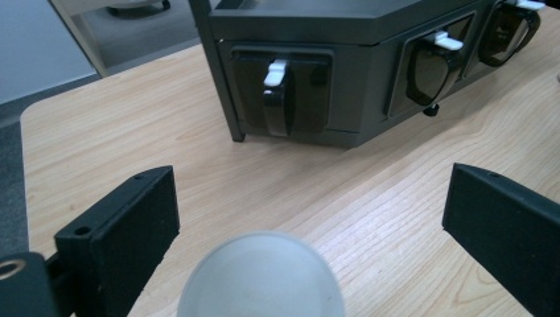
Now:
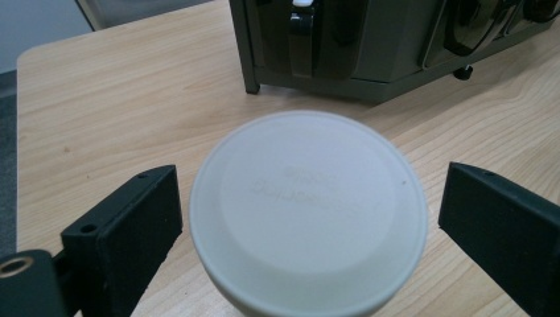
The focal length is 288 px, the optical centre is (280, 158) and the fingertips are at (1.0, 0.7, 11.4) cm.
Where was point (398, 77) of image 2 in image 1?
[367, 127]
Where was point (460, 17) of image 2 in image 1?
[420, 69]
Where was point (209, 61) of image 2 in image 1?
[198, 109]
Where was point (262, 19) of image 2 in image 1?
[239, 84]
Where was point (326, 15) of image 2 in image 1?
[296, 85]
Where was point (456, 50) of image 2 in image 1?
[418, 100]
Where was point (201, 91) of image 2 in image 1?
[191, 142]
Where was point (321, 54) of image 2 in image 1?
[296, 113]
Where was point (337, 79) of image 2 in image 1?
[312, 132]
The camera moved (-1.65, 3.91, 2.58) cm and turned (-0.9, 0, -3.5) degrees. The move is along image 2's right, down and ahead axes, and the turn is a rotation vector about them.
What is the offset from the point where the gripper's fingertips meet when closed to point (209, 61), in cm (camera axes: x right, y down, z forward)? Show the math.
Match in image 1: (198, 109)
Lens distortion: small
Without the rotation = (198, 109) rotated by (0.9, 0, 3.5) degrees = (201, 99)
Parallax in y = 99 - 61 = 38 px
Pixels from centre = 99 - 158 = -59 px
Depth = (focal length * move down - pixels from centre * move ahead) / parallax = (288 * 3.91 - (-59) * 2.58) / 38 = (1126.08 - (-152.22)) / 38 = 1278.3 / 38 = 33.6 cm
Right of the camera ~ -8.4 cm
Down from the camera ~ -11.5 cm
Offset = (right, down, depth) - fingertips = (-8.4, -11.5, 33.6) - (1.0, 0.7, 11.4) = (-9.4, -12.2, 22.2) cm
Between the fingers? no
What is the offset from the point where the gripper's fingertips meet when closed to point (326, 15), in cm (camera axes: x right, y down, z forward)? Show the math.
Match in image 1: (296, 85)
Lens distortion: small
Without the rotation = (296, 85) rotated by (0.9, 0, 3.5) degrees = (301, 81)
Parallax in y = 81 - 15 = 66 px
Pixels from centre = 81 - 158 = -77 px
Depth = (focal length * move down - pixels from centre * move ahead) / parallax = (288 * 3.91 - (-77) * 2.58) / 66 = (1126.08 - (-198.66)) / 66 = 1324.74 / 66 = 20.1 cm
Right of the camera ~ 3.3 cm
Down from the camera ~ -10.1 cm
Offset = (right, down, depth) - fingertips = (3.3, -10.1, 20.1) - (1.0, 0.7, 11.4) = (2.3, -10.8, 8.7) cm
Between the fingers? no
